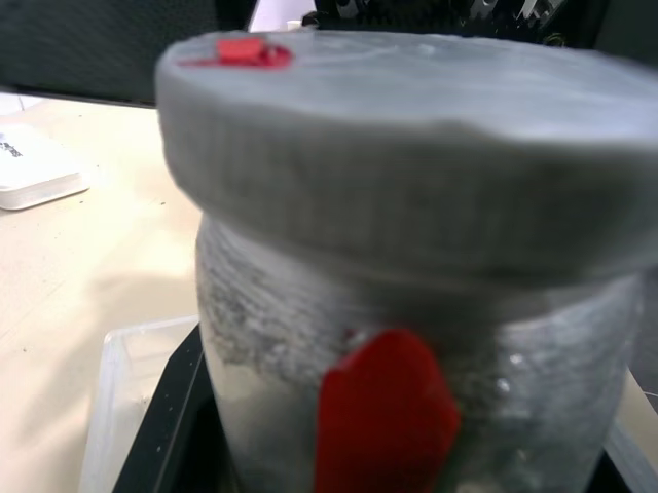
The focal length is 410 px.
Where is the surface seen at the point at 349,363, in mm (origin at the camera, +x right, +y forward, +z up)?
(3, 62, -18)

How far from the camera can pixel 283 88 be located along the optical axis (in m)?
0.10

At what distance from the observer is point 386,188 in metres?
0.08

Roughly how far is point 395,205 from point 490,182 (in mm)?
21

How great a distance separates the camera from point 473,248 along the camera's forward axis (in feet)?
0.27

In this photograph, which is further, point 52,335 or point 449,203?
point 52,335

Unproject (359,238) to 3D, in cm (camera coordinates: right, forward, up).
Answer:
(0.6, 7.9, 0.2)

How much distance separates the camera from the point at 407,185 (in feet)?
0.26

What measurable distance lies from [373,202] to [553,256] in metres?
0.05

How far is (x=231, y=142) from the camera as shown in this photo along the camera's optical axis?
94 millimetres

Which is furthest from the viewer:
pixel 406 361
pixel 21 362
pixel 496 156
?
pixel 21 362

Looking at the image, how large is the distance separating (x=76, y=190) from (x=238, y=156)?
1.045ft

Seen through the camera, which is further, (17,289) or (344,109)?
(17,289)

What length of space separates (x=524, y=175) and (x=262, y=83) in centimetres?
6.6

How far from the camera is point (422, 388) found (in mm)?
59

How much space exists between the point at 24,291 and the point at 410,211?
0.28 meters

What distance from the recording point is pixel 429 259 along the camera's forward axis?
8.0cm

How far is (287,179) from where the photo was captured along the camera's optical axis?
0.09 metres

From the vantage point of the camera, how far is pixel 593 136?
104 millimetres

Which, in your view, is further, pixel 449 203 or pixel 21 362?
pixel 21 362

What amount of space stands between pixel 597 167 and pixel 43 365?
26.5 centimetres

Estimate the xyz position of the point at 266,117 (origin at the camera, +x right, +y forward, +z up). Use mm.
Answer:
(-14, 90, 29)

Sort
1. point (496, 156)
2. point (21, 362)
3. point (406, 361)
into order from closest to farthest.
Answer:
point (406, 361)
point (496, 156)
point (21, 362)
